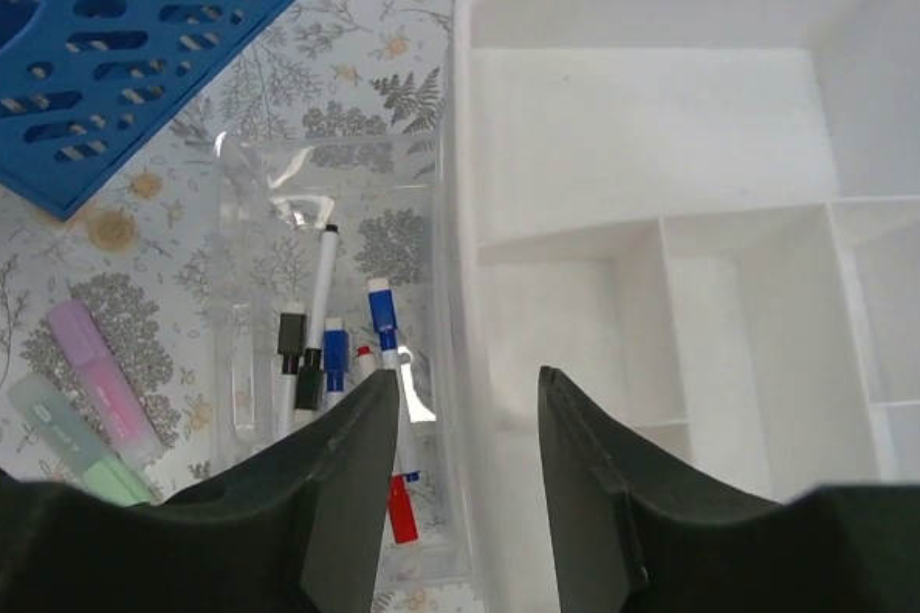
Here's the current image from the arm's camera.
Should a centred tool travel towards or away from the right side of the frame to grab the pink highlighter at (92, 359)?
away from
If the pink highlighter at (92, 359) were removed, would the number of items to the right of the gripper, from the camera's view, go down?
no
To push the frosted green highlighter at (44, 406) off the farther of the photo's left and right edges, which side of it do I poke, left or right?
left
